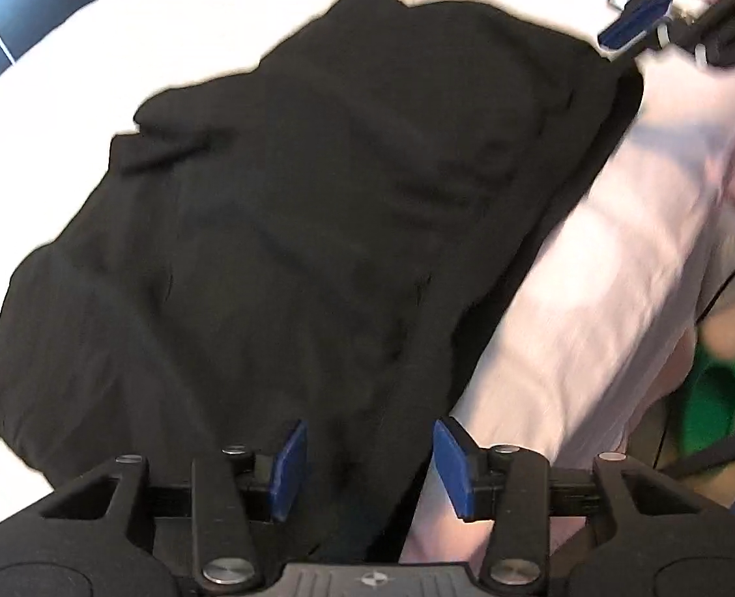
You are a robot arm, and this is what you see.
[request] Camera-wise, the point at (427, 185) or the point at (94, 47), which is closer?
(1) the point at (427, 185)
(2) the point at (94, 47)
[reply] (1) the point at (427, 185)
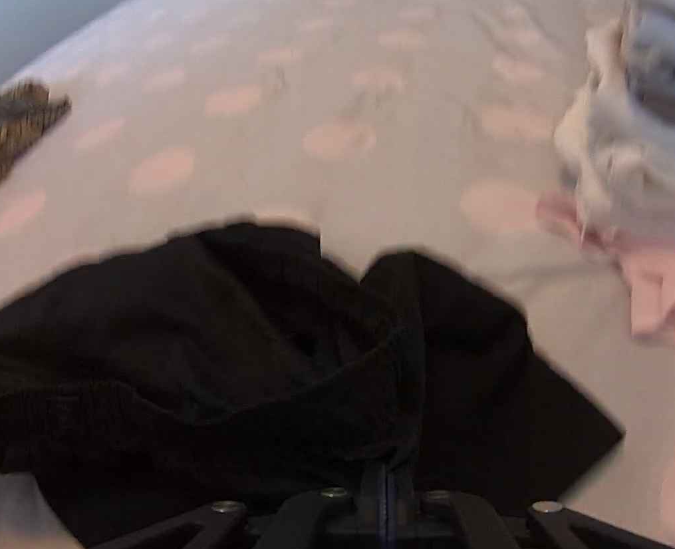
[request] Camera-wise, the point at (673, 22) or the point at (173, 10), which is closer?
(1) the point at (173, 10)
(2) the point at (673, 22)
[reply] (2) the point at (673, 22)
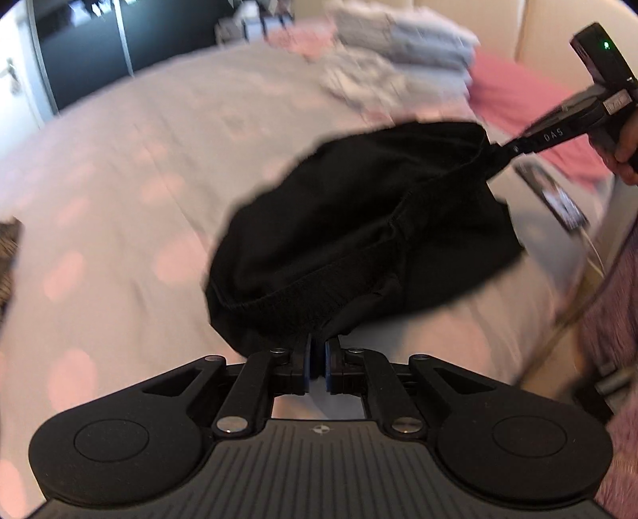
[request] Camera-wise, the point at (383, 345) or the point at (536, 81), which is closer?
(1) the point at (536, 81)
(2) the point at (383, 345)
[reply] (2) the point at (383, 345)
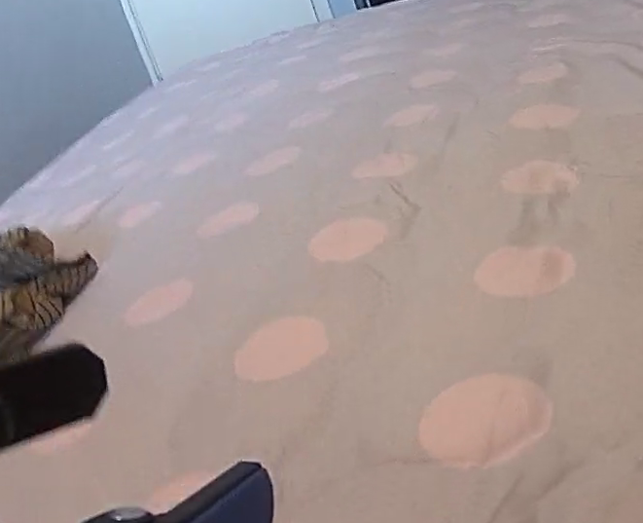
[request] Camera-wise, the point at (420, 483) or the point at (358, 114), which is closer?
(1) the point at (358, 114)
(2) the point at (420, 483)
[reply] (2) the point at (420, 483)
